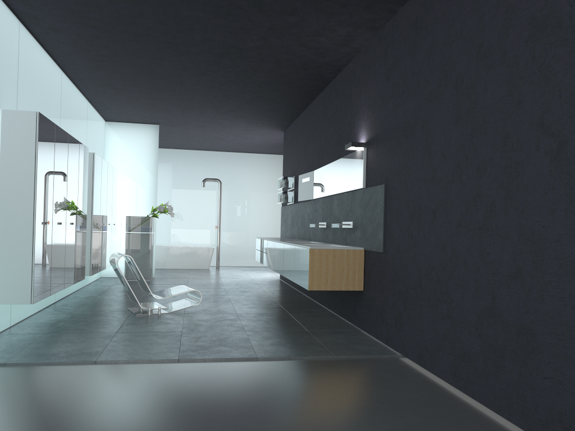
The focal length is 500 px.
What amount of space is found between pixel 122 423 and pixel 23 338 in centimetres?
289

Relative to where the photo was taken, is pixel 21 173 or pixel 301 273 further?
pixel 301 273

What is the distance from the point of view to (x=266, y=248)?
33.1ft

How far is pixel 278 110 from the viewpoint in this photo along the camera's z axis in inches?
412

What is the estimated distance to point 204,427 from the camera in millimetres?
3276

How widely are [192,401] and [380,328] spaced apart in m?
2.79

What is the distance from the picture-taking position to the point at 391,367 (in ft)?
15.9

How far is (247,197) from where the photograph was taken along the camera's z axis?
54.1 feet

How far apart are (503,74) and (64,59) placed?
21.3 feet

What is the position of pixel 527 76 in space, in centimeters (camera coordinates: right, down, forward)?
(163, -101, 337)

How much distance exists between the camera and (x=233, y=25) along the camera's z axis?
612cm

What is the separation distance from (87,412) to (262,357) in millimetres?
1924

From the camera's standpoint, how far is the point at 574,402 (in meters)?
2.88

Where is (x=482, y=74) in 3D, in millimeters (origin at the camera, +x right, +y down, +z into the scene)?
(1531, -1194, 3907)

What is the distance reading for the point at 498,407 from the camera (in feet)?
11.8

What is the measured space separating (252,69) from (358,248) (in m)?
3.39

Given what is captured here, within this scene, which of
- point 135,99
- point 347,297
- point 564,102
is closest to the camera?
point 564,102

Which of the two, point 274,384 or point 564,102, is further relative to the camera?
point 274,384

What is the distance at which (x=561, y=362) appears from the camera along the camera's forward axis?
9.80 feet

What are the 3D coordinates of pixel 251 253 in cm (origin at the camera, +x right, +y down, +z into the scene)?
(-120, 92, 1651)

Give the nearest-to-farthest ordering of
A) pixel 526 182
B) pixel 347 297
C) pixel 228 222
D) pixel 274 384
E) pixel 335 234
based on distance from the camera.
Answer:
pixel 526 182, pixel 274 384, pixel 347 297, pixel 335 234, pixel 228 222

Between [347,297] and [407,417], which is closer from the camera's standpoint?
[407,417]

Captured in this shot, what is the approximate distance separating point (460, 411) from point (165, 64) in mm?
6382
